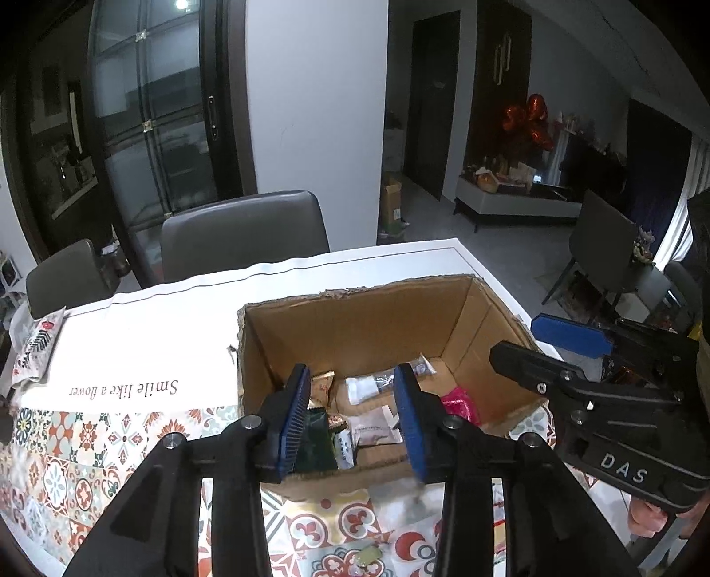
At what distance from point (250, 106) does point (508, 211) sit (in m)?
2.166

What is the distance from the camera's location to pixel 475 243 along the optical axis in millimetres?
2009

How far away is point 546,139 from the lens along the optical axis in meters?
1.615

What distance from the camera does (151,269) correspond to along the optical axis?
1318 millimetres

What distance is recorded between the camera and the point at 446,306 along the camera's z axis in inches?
11.11

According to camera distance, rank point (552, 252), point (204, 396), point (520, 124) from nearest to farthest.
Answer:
point (204, 396)
point (520, 124)
point (552, 252)

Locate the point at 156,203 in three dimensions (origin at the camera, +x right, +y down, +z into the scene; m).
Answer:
(-1.005, -0.509, 1.073)

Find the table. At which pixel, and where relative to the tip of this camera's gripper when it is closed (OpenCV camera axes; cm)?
[146,337], offset (-36.0, 2.8, 24.6)

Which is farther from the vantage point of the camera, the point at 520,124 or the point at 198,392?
the point at 520,124

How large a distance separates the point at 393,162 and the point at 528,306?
8.335 ft

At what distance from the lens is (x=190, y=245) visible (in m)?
0.501

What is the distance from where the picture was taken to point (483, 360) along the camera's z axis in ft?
0.883

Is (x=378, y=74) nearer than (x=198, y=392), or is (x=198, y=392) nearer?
(x=198, y=392)

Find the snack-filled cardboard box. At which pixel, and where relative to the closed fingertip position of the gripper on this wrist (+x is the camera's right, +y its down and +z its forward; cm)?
[355,311], offset (0.3, -2.6, 12.3)

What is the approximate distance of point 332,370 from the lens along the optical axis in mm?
314

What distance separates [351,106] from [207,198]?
816 mm

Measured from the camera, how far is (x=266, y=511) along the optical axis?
0.216 metres

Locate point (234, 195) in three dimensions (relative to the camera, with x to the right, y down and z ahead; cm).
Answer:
(-57.1, -51.3, 116.6)

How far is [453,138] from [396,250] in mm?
2265
